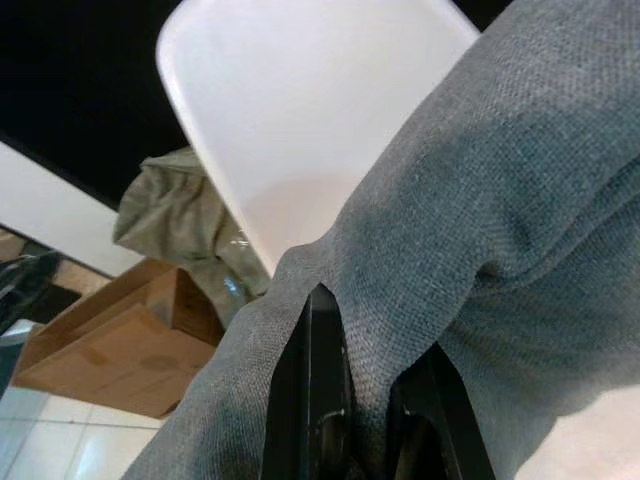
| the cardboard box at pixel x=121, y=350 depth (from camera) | 0.865 m. |
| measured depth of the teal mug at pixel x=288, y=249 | Teal mug not found. |
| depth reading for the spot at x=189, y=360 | 0.901 m. |
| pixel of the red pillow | Red pillow not found. |
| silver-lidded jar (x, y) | Not in view. |
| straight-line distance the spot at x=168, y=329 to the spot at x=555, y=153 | 0.858 m. |
